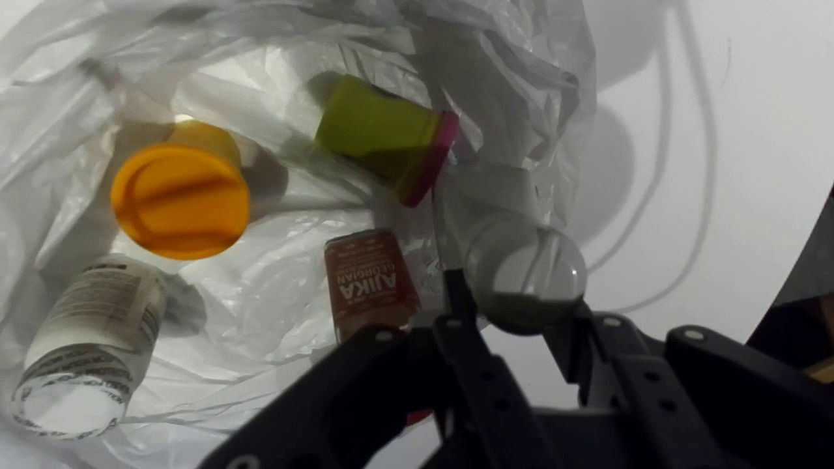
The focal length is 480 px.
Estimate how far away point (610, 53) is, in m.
0.264
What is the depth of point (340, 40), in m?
0.219
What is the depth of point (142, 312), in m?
0.228
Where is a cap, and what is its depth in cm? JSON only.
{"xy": [180, 191], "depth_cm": 19.1}
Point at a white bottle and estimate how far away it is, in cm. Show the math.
Location: (88, 355)
Endpoints: (49, 437), (137, 261)
Span in pixels = √((137 − 49)² + (437 − 261)²) = 197 px
Actual span ≈ 8.6 cm
Distance = focal length × actual span ÷ span in pixels = 480 × 8.6 ÷ 197 = 21.0 cm
